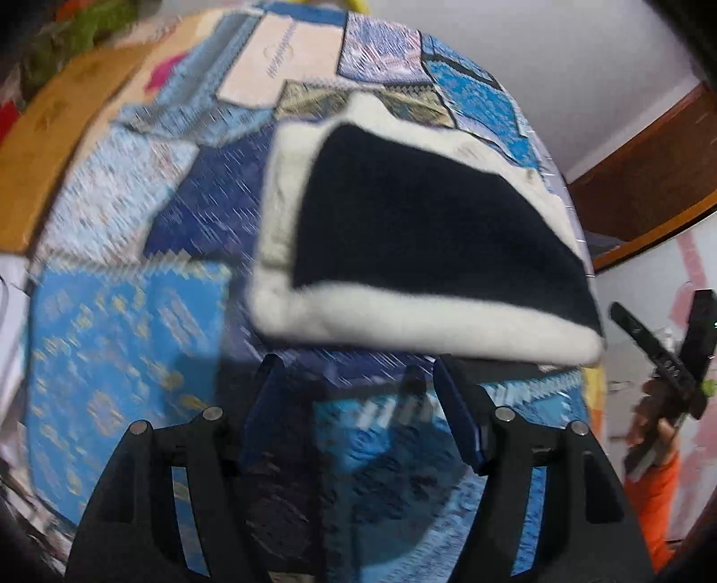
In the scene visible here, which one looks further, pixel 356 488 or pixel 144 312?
pixel 144 312

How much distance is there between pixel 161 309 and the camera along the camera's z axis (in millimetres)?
133

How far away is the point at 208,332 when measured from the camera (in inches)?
5.13

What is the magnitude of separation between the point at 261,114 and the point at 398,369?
338 millimetres

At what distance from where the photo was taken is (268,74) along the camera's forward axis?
310mm

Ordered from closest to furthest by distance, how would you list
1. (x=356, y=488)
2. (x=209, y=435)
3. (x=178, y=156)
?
(x=209, y=435)
(x=356, y=488)
(x=178, y=156)

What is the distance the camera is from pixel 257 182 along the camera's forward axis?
0.560 ft

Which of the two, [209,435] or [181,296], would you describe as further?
[181,296]

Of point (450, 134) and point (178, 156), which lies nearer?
point (178, 156)

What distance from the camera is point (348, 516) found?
0.094 meters

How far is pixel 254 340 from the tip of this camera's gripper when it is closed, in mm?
55

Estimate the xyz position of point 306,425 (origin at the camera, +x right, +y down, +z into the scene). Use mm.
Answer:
(-25, 64, 117)

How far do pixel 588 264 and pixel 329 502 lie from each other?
685 millimetres

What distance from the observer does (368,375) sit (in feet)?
0.444

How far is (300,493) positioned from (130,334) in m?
0.139

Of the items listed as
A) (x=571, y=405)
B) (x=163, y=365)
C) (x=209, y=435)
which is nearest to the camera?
(x=209, y=435)

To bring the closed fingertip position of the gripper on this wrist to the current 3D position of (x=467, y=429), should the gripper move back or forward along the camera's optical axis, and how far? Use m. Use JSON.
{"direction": "back", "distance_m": 0.059}

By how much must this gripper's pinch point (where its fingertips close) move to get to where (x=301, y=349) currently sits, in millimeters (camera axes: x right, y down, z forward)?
(-30, -3, 8)

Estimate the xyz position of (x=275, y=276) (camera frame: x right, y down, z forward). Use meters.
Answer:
(-0.041, -0.006, 0.131)

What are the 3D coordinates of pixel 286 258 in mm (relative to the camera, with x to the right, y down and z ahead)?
(-37, -16, 136)

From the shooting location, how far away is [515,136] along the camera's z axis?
1.433ft

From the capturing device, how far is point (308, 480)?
0.341 ft

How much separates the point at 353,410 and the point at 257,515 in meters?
0.077

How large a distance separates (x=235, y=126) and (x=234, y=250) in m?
0.202

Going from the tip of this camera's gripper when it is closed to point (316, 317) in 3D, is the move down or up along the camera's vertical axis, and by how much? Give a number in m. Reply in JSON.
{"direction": "up", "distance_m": 0.022}

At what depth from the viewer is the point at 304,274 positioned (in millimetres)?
129

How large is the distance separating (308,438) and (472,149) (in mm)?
282
